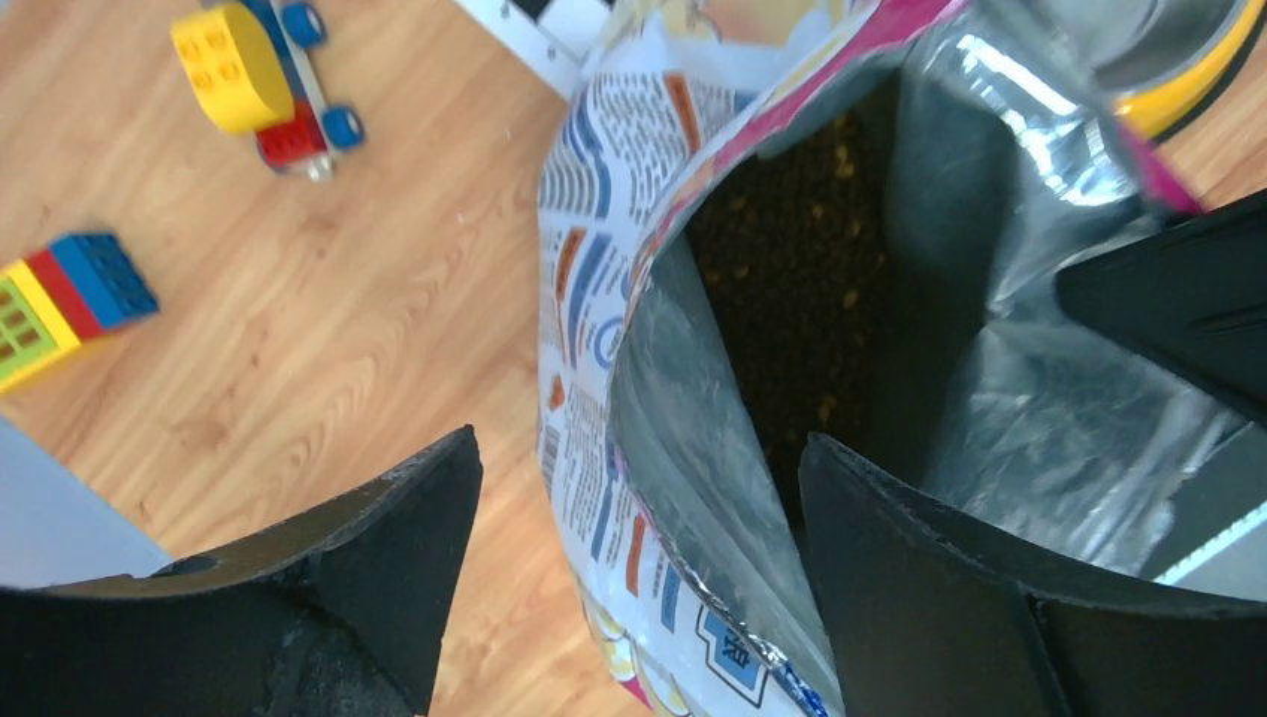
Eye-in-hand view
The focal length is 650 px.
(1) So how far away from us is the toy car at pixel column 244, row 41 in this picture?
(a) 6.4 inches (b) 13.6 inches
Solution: (b) 13.6 inches
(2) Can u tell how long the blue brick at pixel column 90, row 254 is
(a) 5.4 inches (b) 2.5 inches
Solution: (b) 2.5 inches
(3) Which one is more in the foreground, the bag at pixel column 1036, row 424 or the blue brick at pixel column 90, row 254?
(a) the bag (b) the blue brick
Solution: (a) the bag
